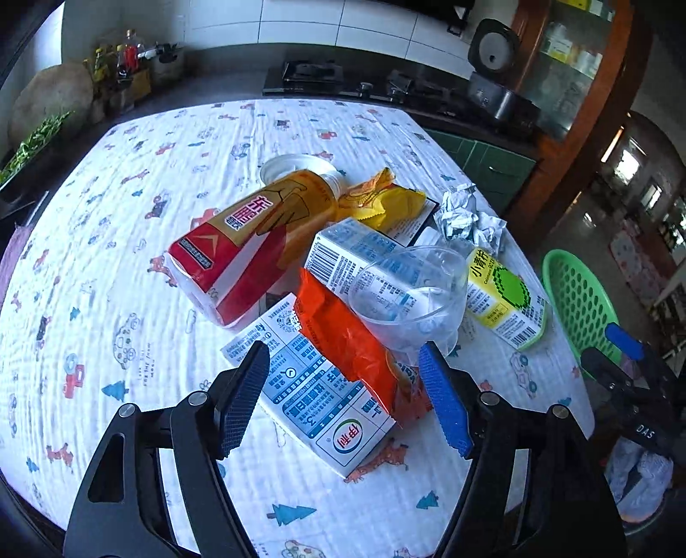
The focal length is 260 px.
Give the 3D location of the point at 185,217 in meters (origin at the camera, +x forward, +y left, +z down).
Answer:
(0.250, 0.177, -0.066)

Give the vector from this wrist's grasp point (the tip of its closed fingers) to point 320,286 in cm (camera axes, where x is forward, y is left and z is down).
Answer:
(2.6, 1.5, -3.0)

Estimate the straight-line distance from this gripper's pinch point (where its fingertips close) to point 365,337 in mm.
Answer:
14

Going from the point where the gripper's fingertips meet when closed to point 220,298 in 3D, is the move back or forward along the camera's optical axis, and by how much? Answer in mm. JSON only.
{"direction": "forward", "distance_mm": 21}

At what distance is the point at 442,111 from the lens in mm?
753

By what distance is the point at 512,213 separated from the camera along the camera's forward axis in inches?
42.73

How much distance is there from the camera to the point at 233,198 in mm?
279

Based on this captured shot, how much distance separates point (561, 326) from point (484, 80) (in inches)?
39.22

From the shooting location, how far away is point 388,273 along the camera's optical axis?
0.574ft

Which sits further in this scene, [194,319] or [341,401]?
[194,319]

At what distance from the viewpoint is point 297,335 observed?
0.160 metres

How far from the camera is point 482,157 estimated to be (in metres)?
0.812

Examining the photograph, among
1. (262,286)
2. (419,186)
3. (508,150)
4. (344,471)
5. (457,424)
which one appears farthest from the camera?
(508,150)

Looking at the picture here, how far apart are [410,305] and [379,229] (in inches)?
3.72

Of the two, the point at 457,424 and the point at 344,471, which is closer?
the point at 457,424

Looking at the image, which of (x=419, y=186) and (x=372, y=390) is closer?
(x=372, y=390)

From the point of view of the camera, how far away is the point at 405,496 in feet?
0.451

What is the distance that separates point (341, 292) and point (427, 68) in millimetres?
1299

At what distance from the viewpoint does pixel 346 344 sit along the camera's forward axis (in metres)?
0.136

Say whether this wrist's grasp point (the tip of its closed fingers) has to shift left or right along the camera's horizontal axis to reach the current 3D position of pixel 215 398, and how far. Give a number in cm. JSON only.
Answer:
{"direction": "left", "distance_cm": 4.3}

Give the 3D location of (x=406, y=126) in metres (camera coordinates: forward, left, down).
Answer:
(0.515, -0.137, -0.338)

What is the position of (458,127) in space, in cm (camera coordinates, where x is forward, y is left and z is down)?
(71.3, -37.2, -49.1)

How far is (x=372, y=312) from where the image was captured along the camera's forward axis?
0.174 metres

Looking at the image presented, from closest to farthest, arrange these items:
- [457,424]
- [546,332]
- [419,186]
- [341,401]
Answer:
[457,424] → [341,401] → [546,332] → [419,186]

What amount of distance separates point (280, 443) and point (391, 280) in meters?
0.135

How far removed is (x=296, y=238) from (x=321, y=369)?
9.7cm
